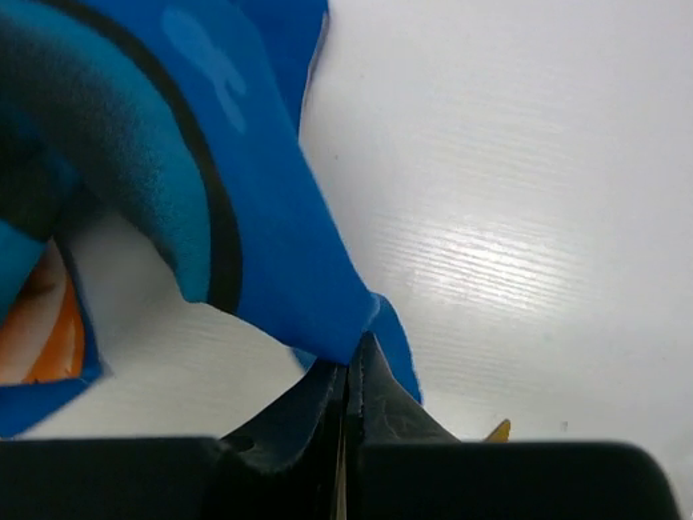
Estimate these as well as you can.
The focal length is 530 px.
What's the range from the camera to point (385, 206)? Roughly is fine. Say it as you would aloud.

two hundred sixty-four millimetres

Estimate the camera's range to point (389, 39). Roughly is fine. Say it as you would aloud.

two hundred sixty-nine millimetres

Distance from point (300, 71) to point (389, 39)? Roughly is fine. Say it as you would aloud.

fifty millimetres

Point (612, 159) vs point (372, 478), which is nearer the lens?

point (372, 478)

Compute the depth of point (300, 71) in camera coordinates. Roughly is fine. Say it as you would aloud.

two hundred fifty-nine millimetres

